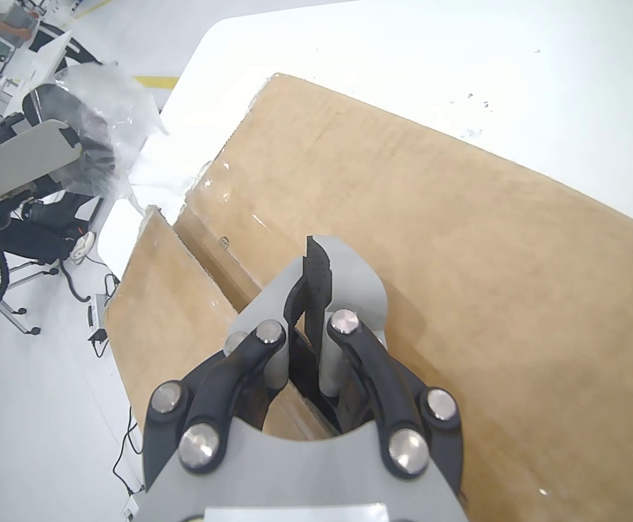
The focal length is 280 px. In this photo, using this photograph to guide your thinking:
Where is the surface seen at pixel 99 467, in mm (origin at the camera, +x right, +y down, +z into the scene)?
(-1107, 1056, 1307)

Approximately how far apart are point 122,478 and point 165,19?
333.1 centimetres

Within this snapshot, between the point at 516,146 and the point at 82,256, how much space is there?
7.966 feet

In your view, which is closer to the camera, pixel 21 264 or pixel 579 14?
pixel 579 14

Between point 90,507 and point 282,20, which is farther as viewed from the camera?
point 90,507

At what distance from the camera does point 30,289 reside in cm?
215.4

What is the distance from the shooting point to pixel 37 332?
1920mm

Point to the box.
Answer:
[443, 253]

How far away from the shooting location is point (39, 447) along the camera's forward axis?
5.305 feet

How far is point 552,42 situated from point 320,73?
11.14 inches

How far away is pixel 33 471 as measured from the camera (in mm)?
1594

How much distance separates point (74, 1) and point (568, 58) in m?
7.470

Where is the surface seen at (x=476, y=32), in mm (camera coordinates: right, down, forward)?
(185, -264, 295)

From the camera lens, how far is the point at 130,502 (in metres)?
1.097

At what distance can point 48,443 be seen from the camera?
5.162ft

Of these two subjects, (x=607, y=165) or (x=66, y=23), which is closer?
(x=607, y=165)

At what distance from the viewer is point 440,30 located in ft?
1.042

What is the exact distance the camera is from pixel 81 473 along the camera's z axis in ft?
4.464
